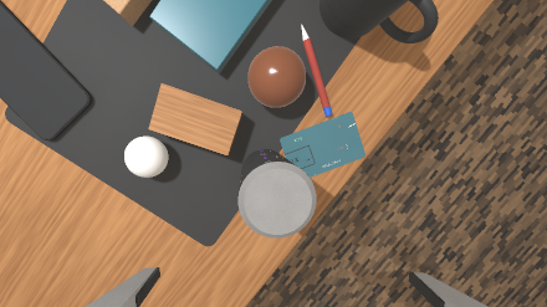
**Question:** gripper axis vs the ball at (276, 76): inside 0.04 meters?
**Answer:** No.

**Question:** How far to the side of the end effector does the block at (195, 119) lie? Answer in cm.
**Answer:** I'd say 7.3 centimeters to the left.

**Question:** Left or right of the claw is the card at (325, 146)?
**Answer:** I'd say right.

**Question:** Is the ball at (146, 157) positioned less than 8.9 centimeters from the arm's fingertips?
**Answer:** No.

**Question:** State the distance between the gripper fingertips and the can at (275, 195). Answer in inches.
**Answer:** My estimate: 2.8 inches.

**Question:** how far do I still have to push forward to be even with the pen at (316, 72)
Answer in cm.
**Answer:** 19.9 centimeters ahead.

